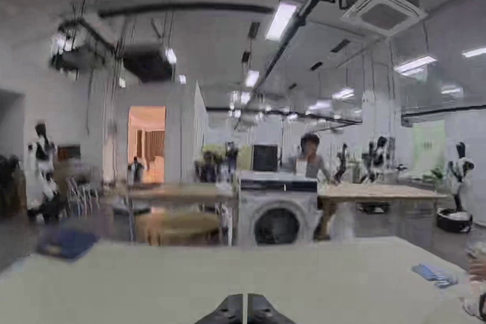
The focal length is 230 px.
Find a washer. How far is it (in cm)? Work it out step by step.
Position in the image: (278, 202)
Edges: (238, 208), (317, 210)
Size in pixels = √((317 − 238)² + (210 − 208)²) = 79 px
Physical size ≈ 59.2 cm
Depth = focal length × physical size ÷ size in pixels = 230 × 59.2 ÷ 79 = 172.4 cm
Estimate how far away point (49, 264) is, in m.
0.680
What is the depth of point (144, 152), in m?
6.125
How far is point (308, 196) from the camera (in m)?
1.606
